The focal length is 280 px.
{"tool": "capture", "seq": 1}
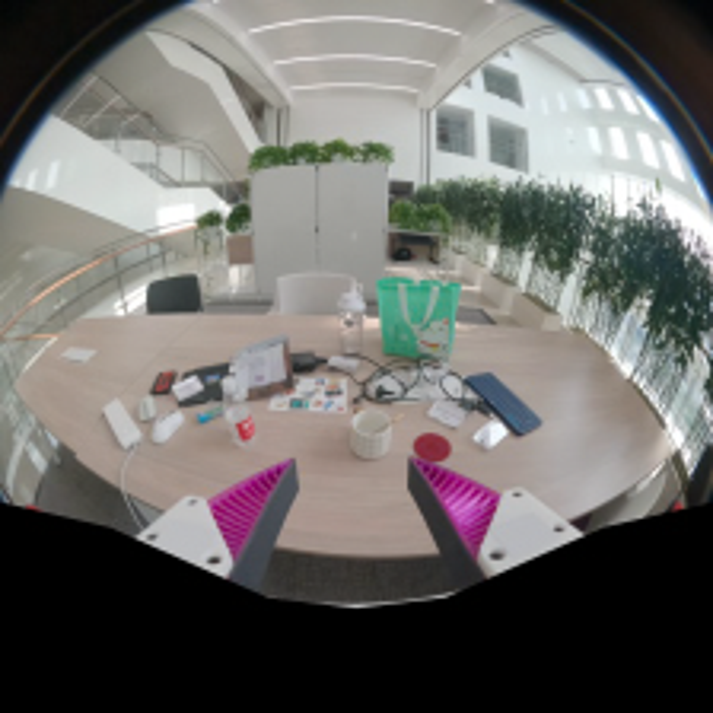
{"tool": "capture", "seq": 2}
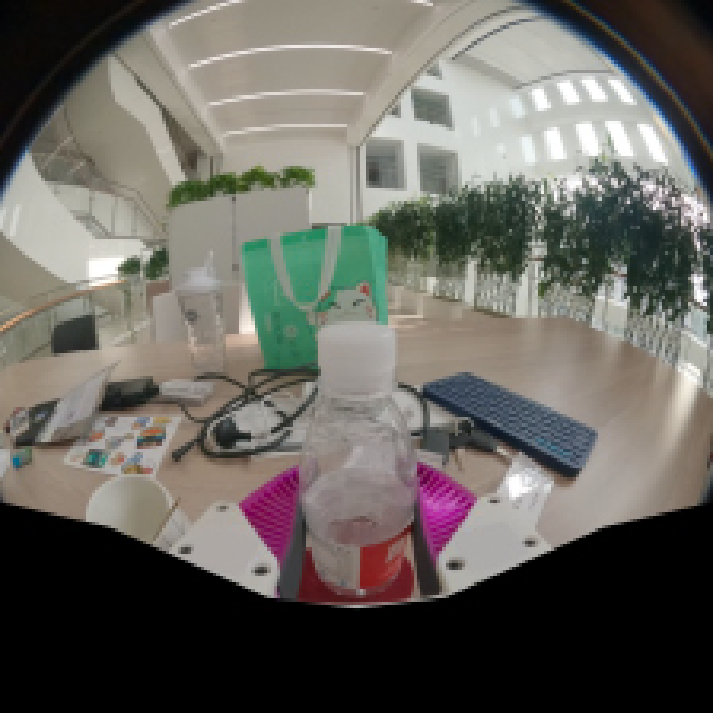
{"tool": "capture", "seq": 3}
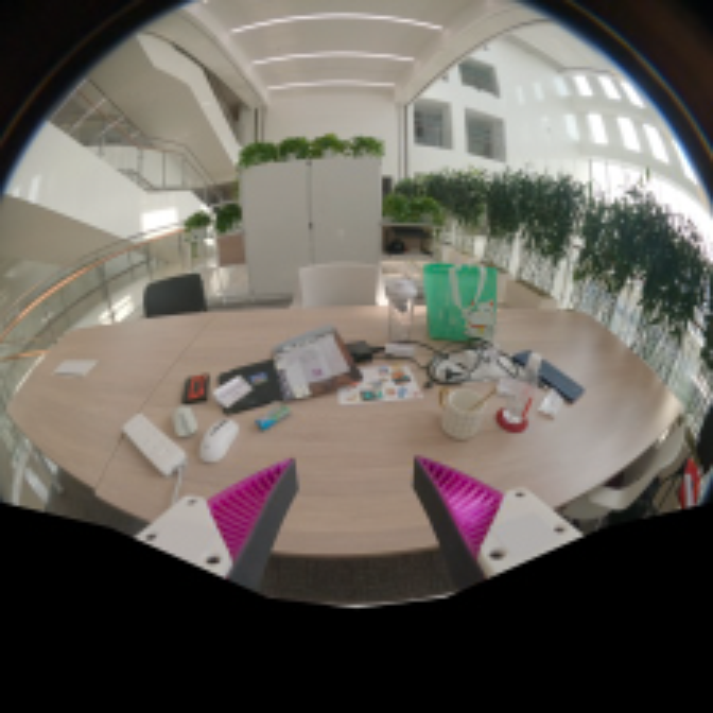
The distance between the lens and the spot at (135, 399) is twenty-four inches.
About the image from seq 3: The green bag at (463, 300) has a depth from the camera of thirty-three inches.
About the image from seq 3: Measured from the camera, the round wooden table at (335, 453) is twenty-one inches away.
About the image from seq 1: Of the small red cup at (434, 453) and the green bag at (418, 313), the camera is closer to the small red cup.
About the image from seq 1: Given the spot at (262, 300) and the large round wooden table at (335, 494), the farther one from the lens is the spot at (262, 300).
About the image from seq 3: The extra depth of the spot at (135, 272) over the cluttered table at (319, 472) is one hundred twenty-seven inches.
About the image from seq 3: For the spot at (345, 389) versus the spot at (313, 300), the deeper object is the spot at (313, 300).
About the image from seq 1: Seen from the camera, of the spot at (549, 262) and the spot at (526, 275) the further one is the spot at (526, 275).
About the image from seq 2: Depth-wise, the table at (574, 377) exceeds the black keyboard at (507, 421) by six inches.
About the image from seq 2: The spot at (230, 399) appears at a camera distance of sixteen inches.
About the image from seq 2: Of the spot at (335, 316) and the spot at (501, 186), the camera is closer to the spot at (335, 316).
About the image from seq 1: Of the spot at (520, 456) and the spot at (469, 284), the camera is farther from the spot at (469, 284).
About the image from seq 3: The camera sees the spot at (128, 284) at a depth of one hundred forty inches.
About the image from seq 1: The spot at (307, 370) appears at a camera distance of thirty-four inches.
